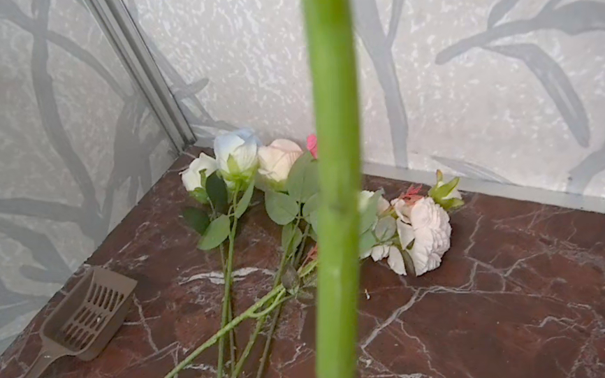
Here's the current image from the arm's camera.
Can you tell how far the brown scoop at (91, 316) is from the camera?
22.5 in
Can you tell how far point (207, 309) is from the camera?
20.7 in
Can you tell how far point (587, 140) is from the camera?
18.3 in
